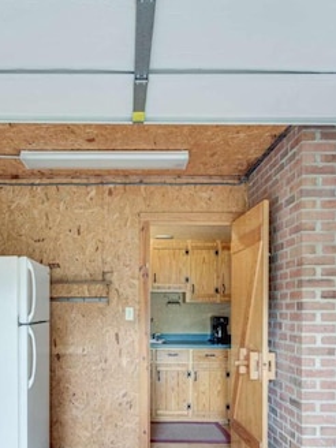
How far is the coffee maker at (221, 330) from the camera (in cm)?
588.3
